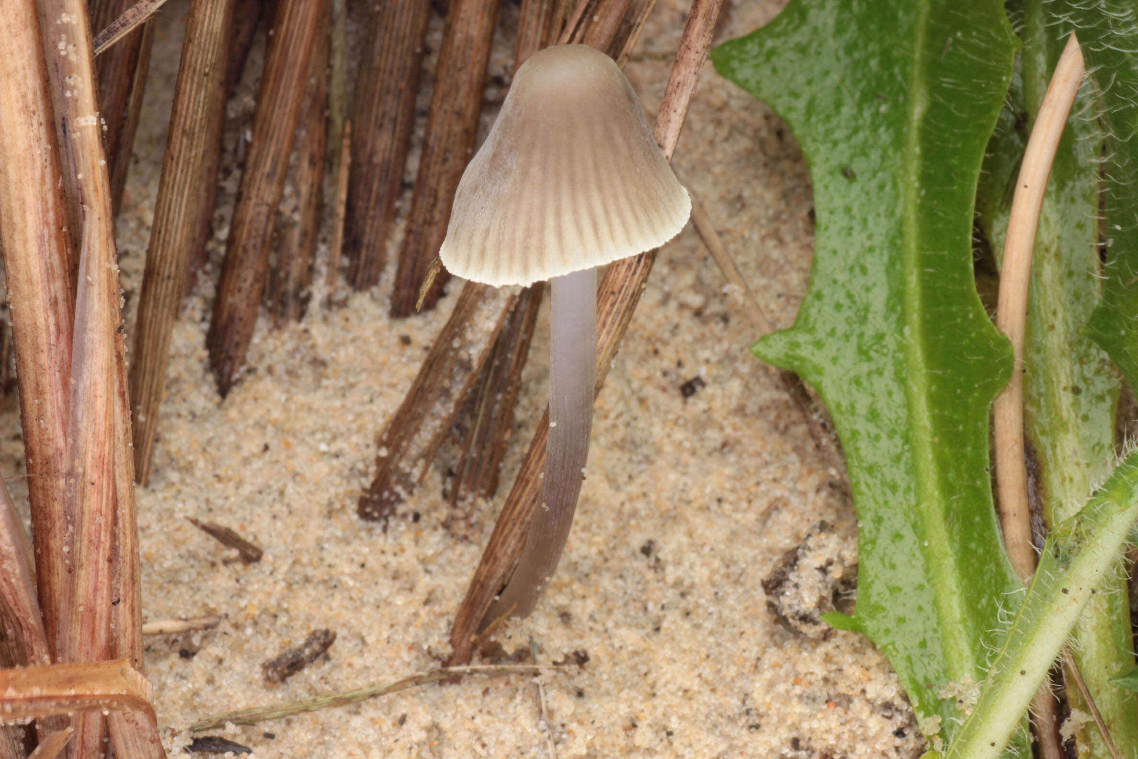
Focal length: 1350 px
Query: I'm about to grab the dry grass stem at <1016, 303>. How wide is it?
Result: Roughly 2mm.
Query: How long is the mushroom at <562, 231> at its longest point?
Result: Roughly 33mm.
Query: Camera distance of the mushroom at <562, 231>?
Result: Roughly 78mm.
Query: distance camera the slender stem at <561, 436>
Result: Roughly 89mm.
